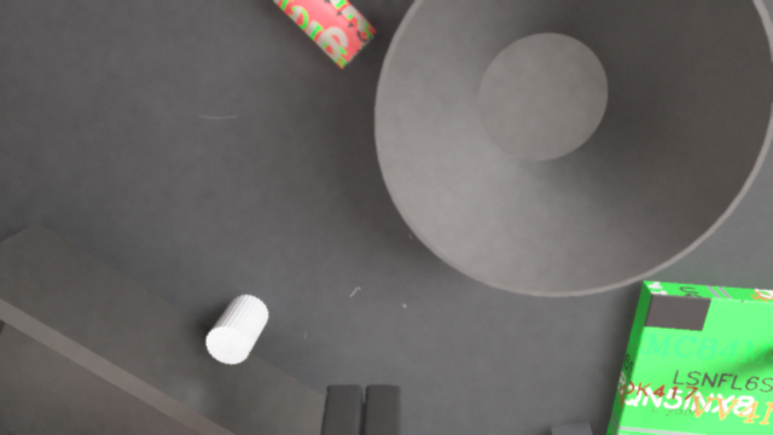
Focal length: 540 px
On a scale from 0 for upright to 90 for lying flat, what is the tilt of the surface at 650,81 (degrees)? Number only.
36
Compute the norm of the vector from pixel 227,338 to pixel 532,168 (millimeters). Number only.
113
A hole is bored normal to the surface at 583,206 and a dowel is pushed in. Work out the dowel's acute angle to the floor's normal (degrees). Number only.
54
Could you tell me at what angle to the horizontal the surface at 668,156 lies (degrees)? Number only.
55
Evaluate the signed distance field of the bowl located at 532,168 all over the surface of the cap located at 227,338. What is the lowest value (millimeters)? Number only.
76
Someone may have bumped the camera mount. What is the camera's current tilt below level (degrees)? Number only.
67
